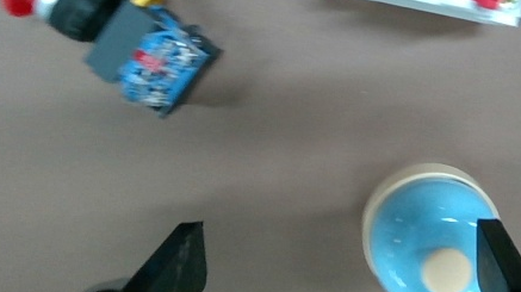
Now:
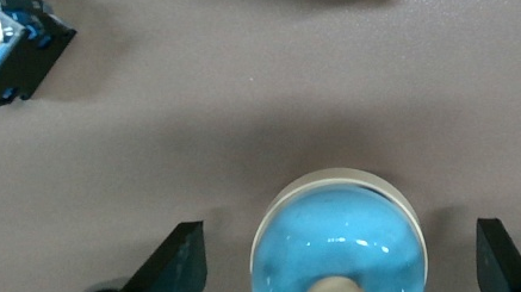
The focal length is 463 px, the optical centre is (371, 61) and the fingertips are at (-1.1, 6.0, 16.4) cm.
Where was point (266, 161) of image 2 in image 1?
[372, 154]
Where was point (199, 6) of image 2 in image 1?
[324, 32]
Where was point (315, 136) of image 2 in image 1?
[412, 137]
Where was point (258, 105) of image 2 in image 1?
[368, 112]
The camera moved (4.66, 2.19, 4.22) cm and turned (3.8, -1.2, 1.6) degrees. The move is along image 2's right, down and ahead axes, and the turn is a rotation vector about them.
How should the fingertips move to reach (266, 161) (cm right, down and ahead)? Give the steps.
Same point in image 1: (372, 154)
Lens distortion: small
Without the rotation = (372, 154) rotated by (-3.8, 1.2, -1.6) degrees = (385, 186)
Disparity in x = 385 - 266 = 119 px
Pixels from centre = 385 - 371 = 14 px
Depth = (focal length * move right - pixels from centre * move ahead) / disparity = (463 * 4.66 - 14 * 4.22) / 119 = (2157.58 - 59.08) / 119 = 2098.5 / 119 = 17.6 cm
Right of the camera = (x - centre x) * depth / focal length = (266 - 371) * 17.6 / 463 = -4.0 cm
Down from the camera = (y - centre y) * depth / focal length = (161 - 61) * 17.6 / 463 = 3.8 cm
Offset = (right, down, depth) - fingertips = (-4.0, 3.8, 17.6) - (-1.1, 6.0, 16.4) = (-2.9, -2.2, 1.2) cm
Between the fingers? no
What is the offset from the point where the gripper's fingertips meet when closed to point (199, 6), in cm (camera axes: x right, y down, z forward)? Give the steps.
Same point in image 1: (324, 32)
Lens distortion: small
Without the rotation = (324, 32) rotated by (-3.8, 1.2, -1.6) degrees = (333, 64)
Disparity in x = 333 - 199 = 134 px
Pixels from centre = 333 - 371 = -38 px
Depth = (focal length * move right - pixels from centre * move ahead) / disparity = (463 * 4.66 - (-38) * 4.22) / 134 = (2157.58 - (-160.36)) / 134 = 2317.94 / 134 = 17.3 cm
Right of the camera = (x - centre x) * depth / focal length = (199 - 371) * 17.3 / 463 = -6.4 cm
Down from the camera = (y - centre y) * depth / focal length = (6 - 61) * 17.3 / 463 = -2.1 cm
Offset = (right, down, depth) - fingertips = (-6.4, -2.1, 17.3) - (-1.1, 6.0, 16.4) = (-5.3, -8.1, 0.9) cm
Between the fingers? no
